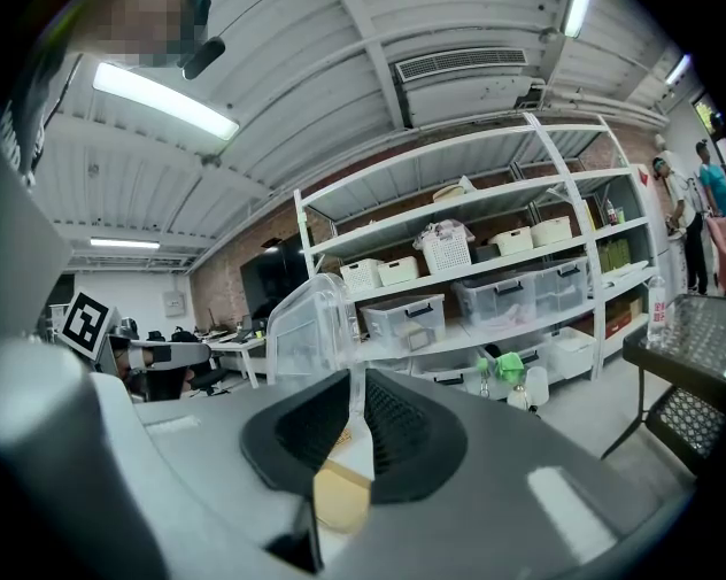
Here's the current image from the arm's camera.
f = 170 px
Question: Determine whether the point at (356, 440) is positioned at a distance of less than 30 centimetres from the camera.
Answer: No

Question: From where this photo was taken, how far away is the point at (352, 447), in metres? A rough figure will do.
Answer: It's roughly 0.34 metres from the lens.

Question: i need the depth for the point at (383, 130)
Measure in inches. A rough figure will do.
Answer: About 63 inches.

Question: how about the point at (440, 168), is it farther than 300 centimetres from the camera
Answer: No

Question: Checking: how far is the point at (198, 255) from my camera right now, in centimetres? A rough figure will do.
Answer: The point at (198, 255) sits about 321 centimetres away.

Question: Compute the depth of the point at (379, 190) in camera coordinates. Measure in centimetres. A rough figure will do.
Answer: Looks like 135 centimetres.

